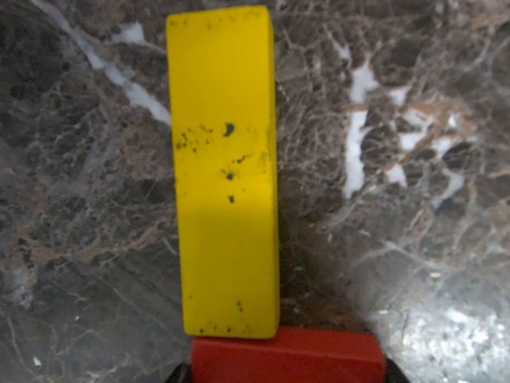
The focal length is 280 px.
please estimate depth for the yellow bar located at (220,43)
Its depth is about 0.08 m.
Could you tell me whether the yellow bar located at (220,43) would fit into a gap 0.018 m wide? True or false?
false
